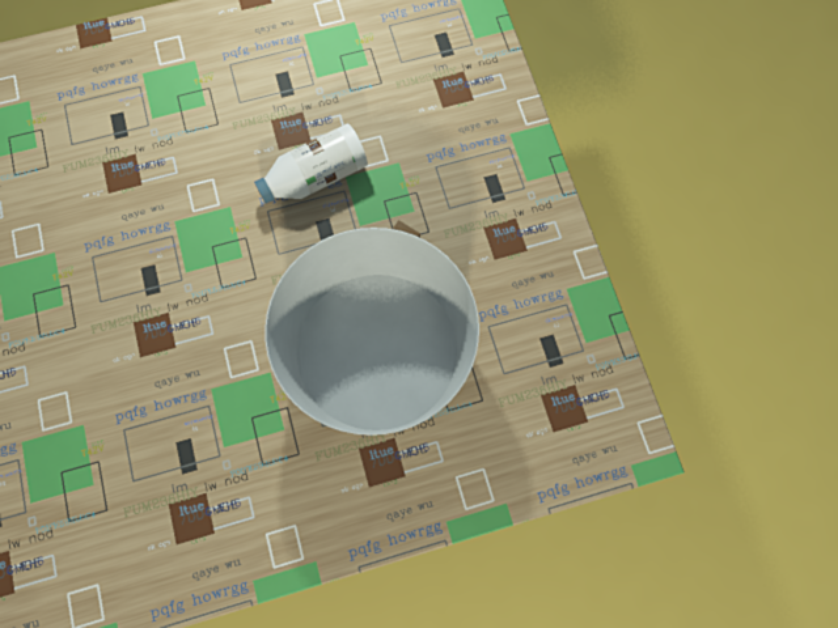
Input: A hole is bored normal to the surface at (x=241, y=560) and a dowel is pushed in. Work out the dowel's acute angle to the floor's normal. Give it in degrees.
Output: 0 deg
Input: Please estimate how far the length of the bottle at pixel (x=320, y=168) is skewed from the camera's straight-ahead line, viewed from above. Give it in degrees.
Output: 59 deg
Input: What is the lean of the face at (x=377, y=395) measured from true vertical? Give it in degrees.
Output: 90 deg
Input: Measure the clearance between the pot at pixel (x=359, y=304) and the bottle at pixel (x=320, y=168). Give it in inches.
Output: 4.2 inches
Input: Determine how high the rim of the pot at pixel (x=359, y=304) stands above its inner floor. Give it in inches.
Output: 4.2 inches
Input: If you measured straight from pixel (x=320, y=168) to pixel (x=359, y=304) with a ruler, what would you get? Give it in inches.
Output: 6.7 inches
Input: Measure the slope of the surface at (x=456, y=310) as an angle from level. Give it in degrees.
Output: 81 deg
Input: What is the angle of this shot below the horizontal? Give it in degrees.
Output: 74 deg
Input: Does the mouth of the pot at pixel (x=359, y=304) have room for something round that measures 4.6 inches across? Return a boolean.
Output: true
